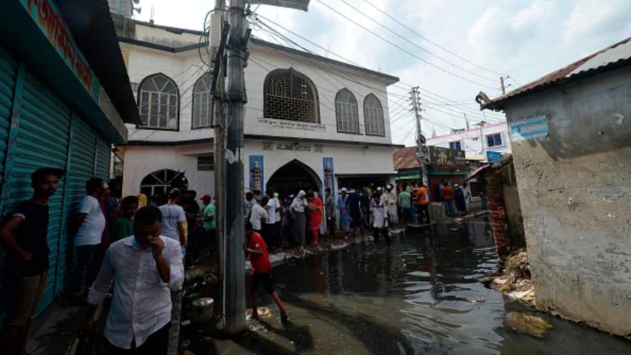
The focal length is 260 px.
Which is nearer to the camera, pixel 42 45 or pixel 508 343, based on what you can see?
pixel 42 45

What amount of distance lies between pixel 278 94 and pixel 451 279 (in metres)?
9.76

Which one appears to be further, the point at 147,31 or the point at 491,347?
the point at 147,31

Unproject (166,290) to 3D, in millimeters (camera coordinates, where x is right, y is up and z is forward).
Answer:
(-1169, -887, 2072)

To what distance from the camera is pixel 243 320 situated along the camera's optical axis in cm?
385

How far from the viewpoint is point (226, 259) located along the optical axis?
381 centimetres

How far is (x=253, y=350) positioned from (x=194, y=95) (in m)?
10.2

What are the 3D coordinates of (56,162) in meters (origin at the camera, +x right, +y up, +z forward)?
(-3.94, 0.22, 4.03)

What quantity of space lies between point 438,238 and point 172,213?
918 cm

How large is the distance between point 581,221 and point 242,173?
4.96m

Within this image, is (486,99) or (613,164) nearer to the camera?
(613,164)

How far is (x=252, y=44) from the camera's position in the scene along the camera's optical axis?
433 inches

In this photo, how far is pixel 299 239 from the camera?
9.22 metres

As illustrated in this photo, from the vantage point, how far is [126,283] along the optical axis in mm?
1917

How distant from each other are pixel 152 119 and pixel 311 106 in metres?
6.79

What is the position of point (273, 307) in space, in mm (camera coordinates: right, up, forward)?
(-751, -2323, 4711)

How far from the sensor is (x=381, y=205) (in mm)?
8773

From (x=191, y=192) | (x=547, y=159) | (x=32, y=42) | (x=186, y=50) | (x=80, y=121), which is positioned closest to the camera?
(x=32, y=42)

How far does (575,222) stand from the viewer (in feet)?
12.5

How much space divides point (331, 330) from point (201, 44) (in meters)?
11.4

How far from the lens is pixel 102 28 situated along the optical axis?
363 centimetres

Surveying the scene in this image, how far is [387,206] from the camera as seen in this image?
38.4ft

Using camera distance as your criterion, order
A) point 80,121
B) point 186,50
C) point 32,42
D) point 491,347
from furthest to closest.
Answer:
point 186,50 > point 80,121 > point 491,347 > point 32,42
